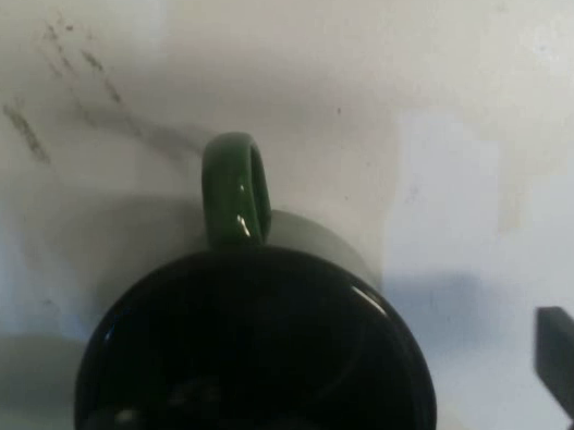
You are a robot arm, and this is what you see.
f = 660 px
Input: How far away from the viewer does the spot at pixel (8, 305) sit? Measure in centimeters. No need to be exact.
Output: About 24 cm.
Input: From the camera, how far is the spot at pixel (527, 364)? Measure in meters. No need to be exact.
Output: Somewhere near 0.24 m.
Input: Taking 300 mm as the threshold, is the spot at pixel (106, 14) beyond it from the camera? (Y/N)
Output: N.
